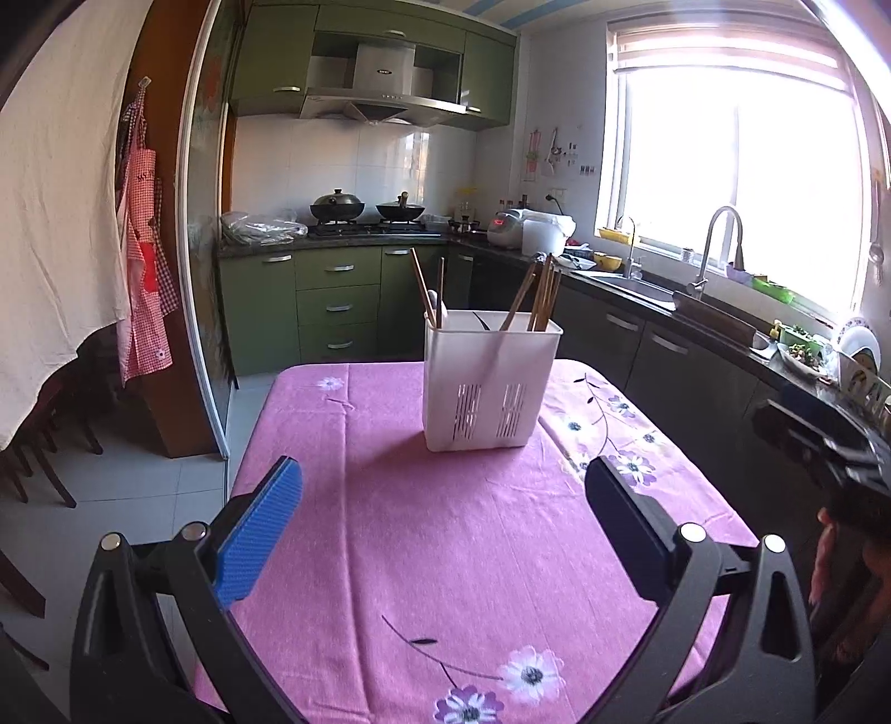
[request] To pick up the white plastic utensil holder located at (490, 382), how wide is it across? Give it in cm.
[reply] 13.8 cm
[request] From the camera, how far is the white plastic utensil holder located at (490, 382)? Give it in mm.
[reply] 363 mm
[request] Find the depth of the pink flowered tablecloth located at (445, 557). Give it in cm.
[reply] 27.3 cm
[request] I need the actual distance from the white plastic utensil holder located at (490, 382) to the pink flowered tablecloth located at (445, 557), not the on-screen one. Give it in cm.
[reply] 18.4 cm
